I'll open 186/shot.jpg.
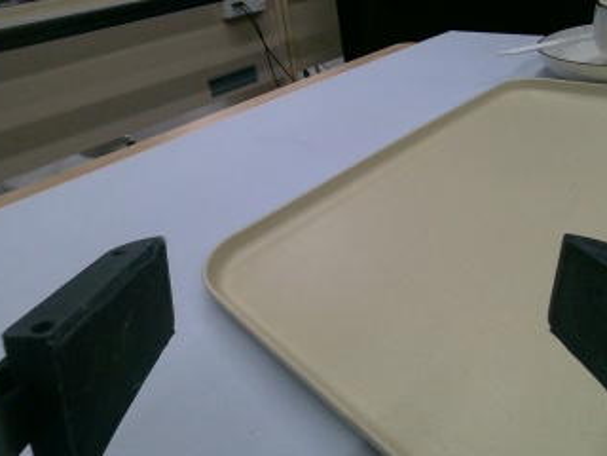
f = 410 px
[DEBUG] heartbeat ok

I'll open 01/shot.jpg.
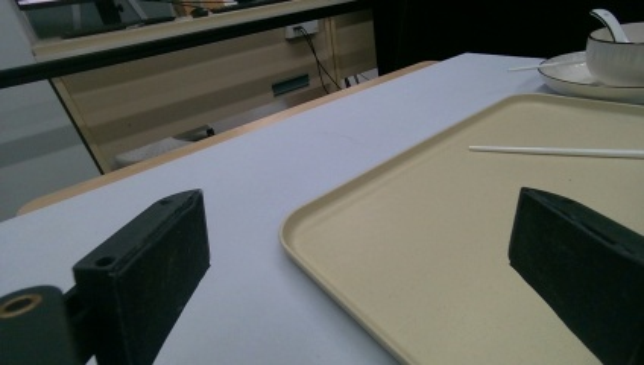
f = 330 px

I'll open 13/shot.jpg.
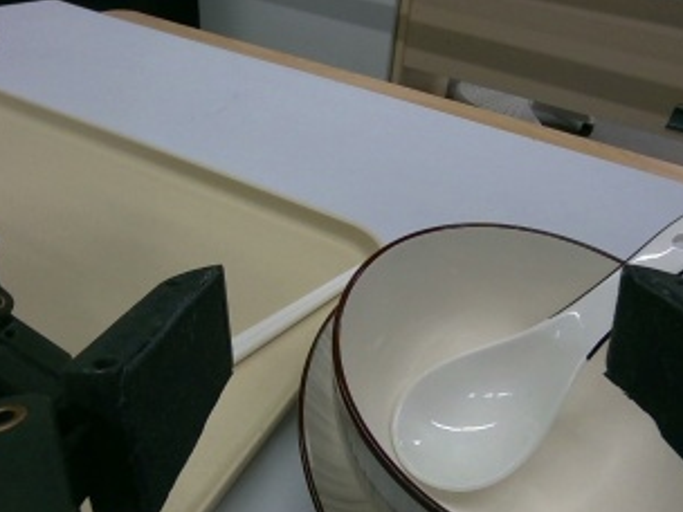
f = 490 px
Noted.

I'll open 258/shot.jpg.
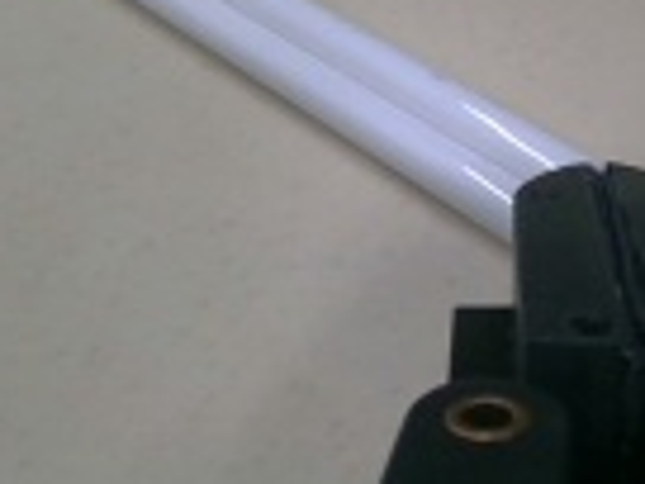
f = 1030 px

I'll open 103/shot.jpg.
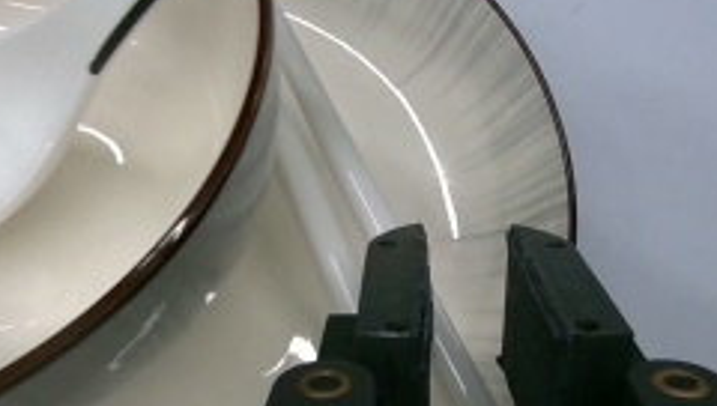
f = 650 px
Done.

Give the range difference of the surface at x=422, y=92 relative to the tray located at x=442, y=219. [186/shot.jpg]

Roughly 7.8 inches

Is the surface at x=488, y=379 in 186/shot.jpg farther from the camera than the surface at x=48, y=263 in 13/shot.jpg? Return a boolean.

False

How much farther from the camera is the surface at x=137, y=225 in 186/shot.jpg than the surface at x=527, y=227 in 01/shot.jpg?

8.5 inches

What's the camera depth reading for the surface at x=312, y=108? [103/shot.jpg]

Roughly 5.7 inches

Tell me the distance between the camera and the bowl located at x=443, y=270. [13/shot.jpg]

Roughly 6.7 inches

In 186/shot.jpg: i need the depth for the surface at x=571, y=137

Roughly 12.2 inches

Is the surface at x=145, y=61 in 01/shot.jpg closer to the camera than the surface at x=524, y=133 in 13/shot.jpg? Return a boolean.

False

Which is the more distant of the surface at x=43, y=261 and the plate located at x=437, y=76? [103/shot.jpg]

The plate located at x=437, y=76

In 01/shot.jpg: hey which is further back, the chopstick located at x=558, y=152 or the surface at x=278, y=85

The surface at x=278, y=85

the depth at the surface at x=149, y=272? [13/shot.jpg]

Roughly 9.5 inches

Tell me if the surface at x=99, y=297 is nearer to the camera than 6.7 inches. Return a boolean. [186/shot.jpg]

True

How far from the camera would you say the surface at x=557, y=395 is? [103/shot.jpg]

Roughly 2.9 inches

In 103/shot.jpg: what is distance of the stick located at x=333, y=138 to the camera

Roughly 5.6 inches

